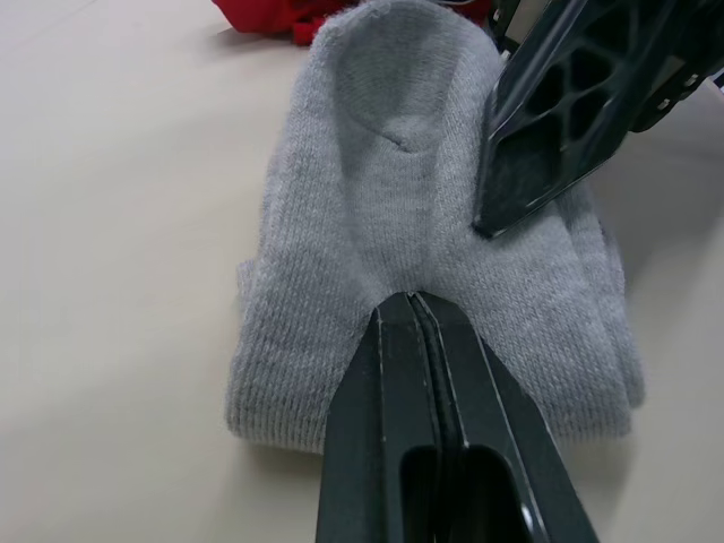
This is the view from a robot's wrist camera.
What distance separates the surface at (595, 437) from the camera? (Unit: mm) 79
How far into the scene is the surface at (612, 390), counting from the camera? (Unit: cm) 7.8
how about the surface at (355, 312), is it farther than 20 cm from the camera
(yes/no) no
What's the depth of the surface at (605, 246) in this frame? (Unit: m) 0.104
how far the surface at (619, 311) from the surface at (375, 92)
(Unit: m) 0.084
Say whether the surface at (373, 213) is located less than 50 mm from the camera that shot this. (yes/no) no
